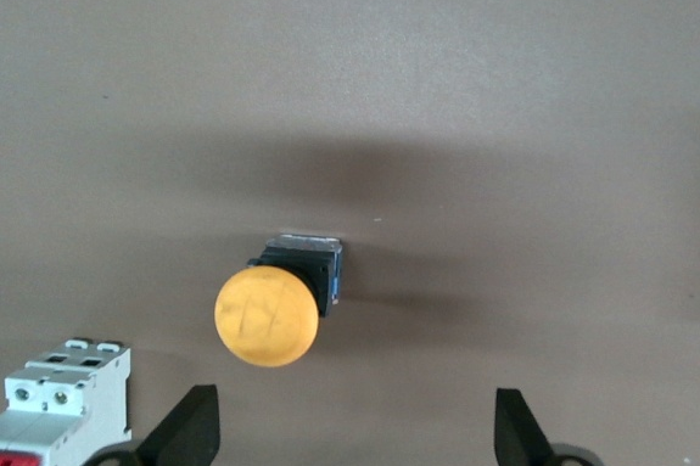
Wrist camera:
Q: For alignment with the yellow cap at pixel 268,315, would you move the gripper left or right?
A: Left
Q: What is the forward (approach-axis) distance from the jaw tips to the yellow cap at pixel 268,315?
A: Roughly 12 millimetres
Q: In the gripper's frame, where vertically is the yellow cap at pixel 268,315 compared with the gripper's line of pointing?
A: Up by 27 millimetres
